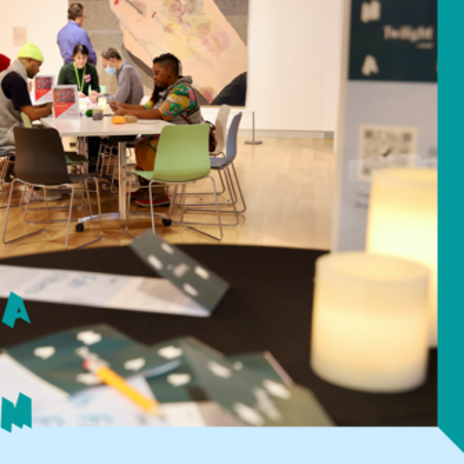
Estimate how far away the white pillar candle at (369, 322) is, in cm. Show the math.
Opposite edges: (369, 253), (369, 392)
True size: about 15.5 cm
Size in the image = 392 - 253 = 139 px
Focal length: about 610 px
Distance from the camera = focal length * true size / size in the image = 610 * 15.5 / 139 = 68.0 cm
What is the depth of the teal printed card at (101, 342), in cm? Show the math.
Opposite edges: (5, 348), (181, 356)
True size: about 22.4 cm
Size in the image = sqrt((181 - 5)^2 + (356 - 348)^2) = 176 px
Distance from the camera = focal length * true size / size in the image = 610 * 22.4 / 176 = 77.6 cm
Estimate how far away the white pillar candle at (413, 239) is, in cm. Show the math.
Opposite edges: (432, 169), (431, 346)
True size: about 21.5 cm
Size in the image = sqrt((432 - 431)^2 + (346 - 169)^2) = 177 px
Distance from the camera = focal length * true size / size in the image = 610 * 21.5 / 177 = 74.1 cm
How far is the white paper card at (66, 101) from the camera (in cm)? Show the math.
Opposite edges: (66, 85), (66, 117)
True size: about 27.5 cm
Size in the image = 117 - 85 = 32 px
Distance from the camera = focal length * true size / size in the image = 610 * 27.5 / 32 = 524.2 cm
